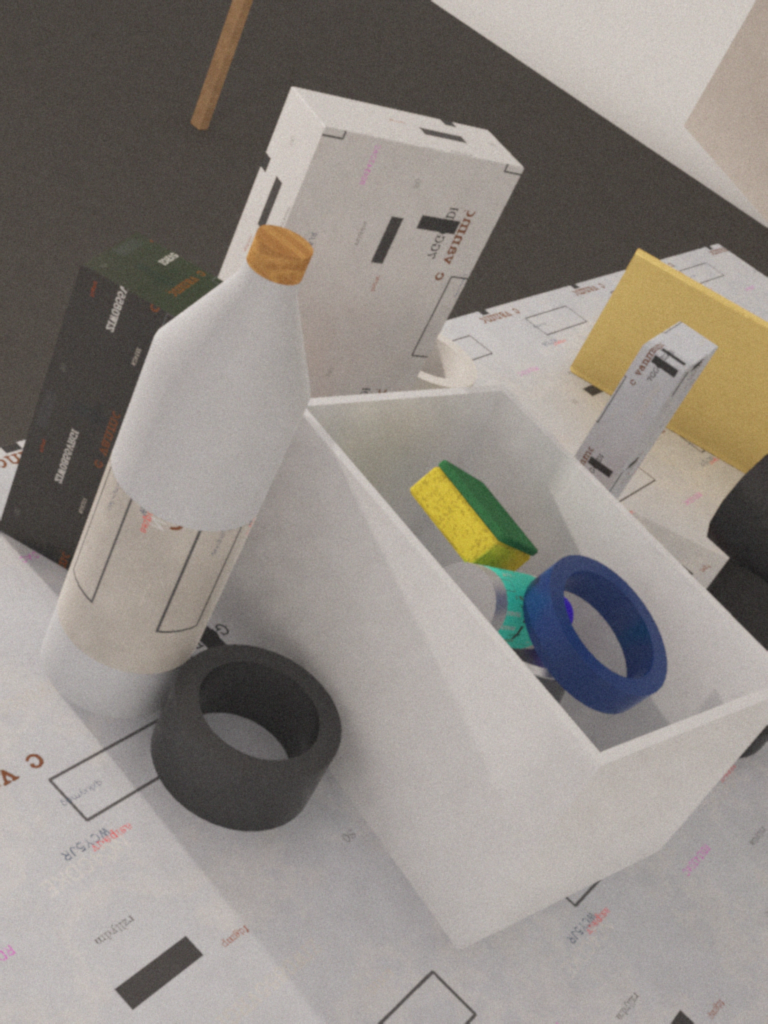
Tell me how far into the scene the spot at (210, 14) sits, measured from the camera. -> About 4.47 meters
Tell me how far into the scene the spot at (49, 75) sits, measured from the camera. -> About 3.54 meters
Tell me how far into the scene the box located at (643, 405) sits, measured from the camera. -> About 1.08 meters
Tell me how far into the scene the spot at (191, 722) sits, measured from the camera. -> About 0.74 meters
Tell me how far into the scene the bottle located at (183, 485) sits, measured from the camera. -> About 0.68 meters
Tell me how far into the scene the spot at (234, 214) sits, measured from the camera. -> About 3.34 meters
